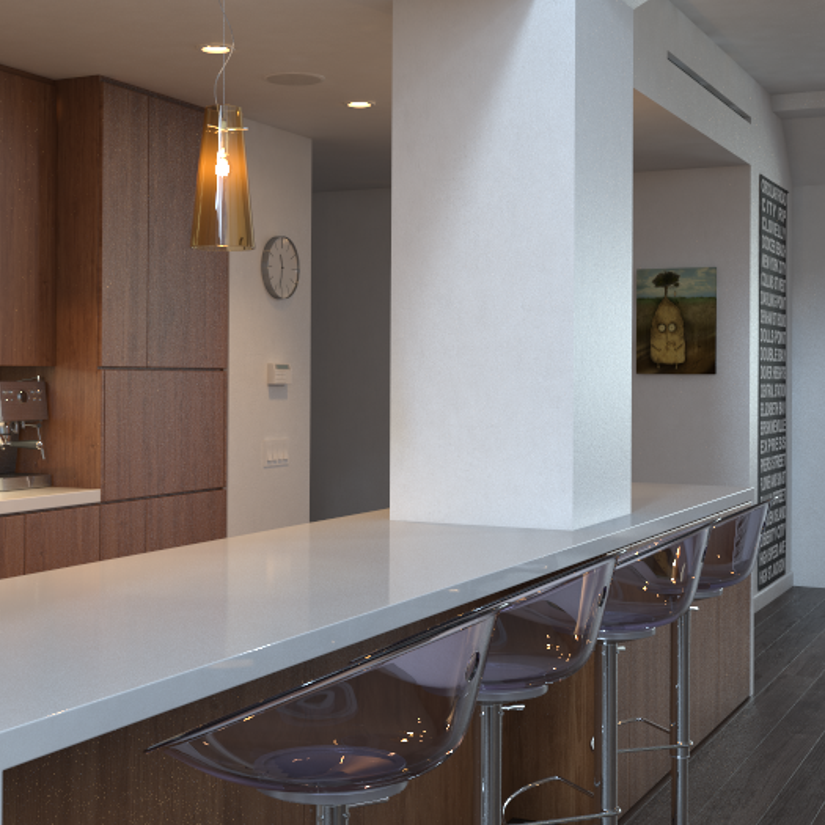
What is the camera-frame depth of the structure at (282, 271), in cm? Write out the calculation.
Edge pixels: (280, 235), (279, 299)
True size parallel to the image plane: about 30.9 cm
Size in the image = sqrt((280 - 279)^2 + (299 - 235)^2) = 64 px
Focal length: about 1390 px
Depth = focal length * true size / size in the image = 1390 * 30.9 / 64 = 671.1 cm
